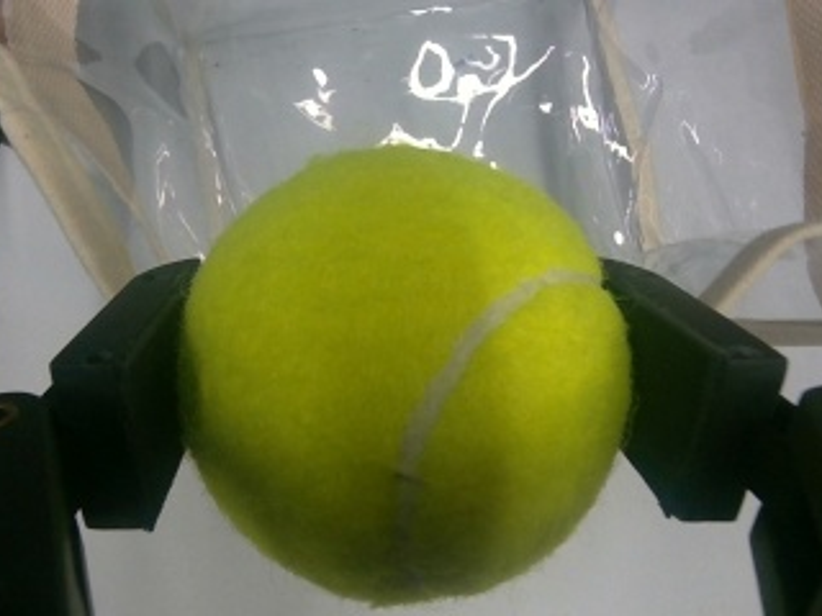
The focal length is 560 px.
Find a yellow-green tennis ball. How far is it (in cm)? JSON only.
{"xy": [407, 363], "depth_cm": 6.5}
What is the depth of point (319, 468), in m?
0.066
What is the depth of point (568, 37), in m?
0.329
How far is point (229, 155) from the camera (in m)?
0.334
